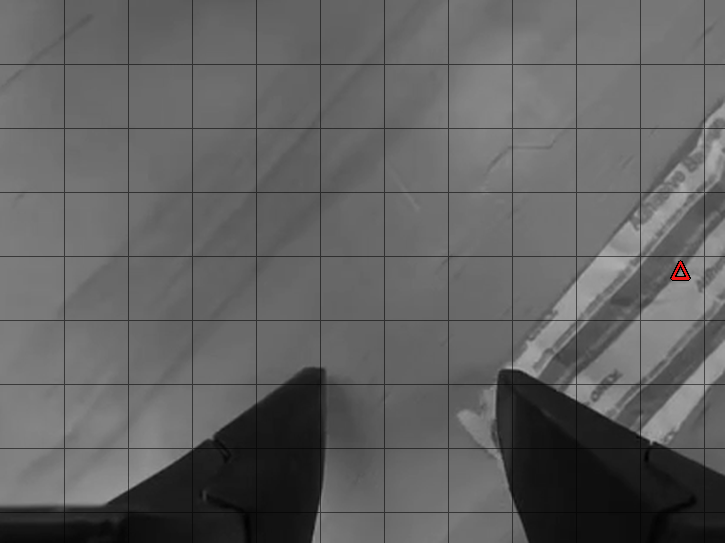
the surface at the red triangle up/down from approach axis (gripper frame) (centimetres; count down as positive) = -2
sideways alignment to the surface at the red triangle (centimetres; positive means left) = -5
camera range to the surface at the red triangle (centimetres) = 11
